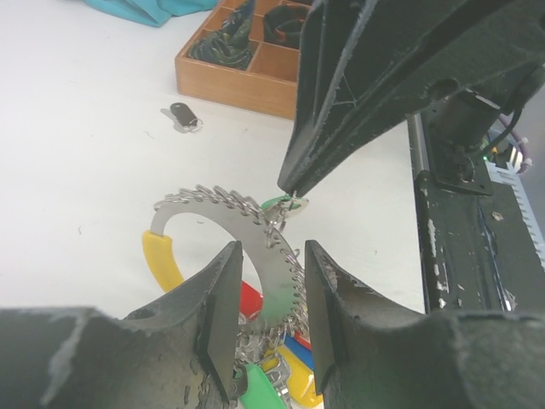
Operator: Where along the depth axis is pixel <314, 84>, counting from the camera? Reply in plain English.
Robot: It's 0.150 m away.
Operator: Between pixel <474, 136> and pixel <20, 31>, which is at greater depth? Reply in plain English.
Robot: I think pixel <20, 31>.
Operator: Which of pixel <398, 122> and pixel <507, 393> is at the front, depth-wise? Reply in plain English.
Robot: Pixel <507, 393>.
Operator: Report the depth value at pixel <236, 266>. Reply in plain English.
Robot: I'd say 0.121 m.
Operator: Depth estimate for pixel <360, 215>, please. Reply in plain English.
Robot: It's roughly 0.340 m from the lens.
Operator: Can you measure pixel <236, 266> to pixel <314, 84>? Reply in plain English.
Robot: 0.087 m or so.
